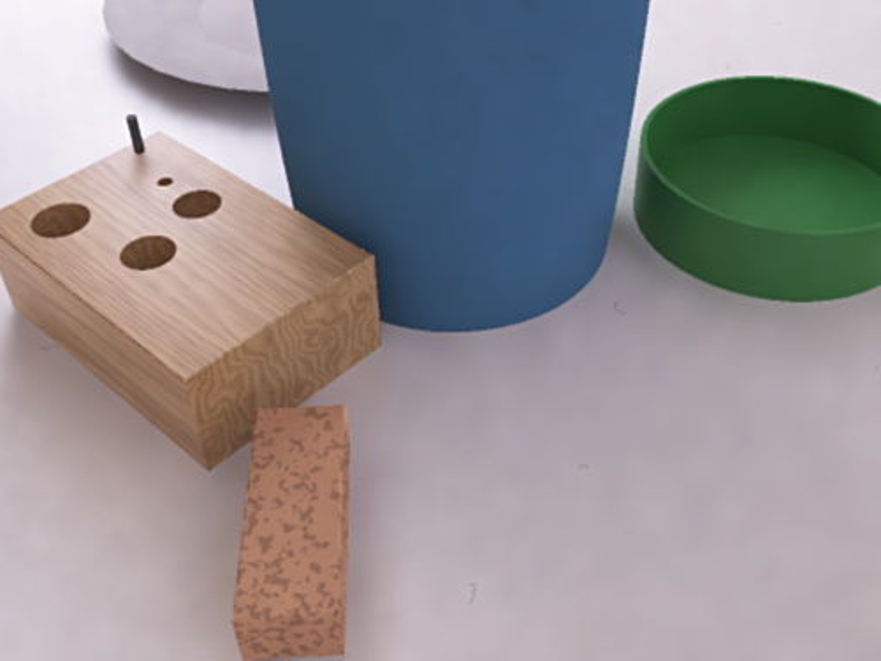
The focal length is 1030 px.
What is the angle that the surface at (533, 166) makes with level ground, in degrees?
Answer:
88 degrees.
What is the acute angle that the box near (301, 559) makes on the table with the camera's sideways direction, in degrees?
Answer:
87 degrees.
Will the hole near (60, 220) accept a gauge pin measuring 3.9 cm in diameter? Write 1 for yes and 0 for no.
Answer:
0
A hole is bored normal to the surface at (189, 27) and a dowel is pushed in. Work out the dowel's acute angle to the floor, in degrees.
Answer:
71 degrees.
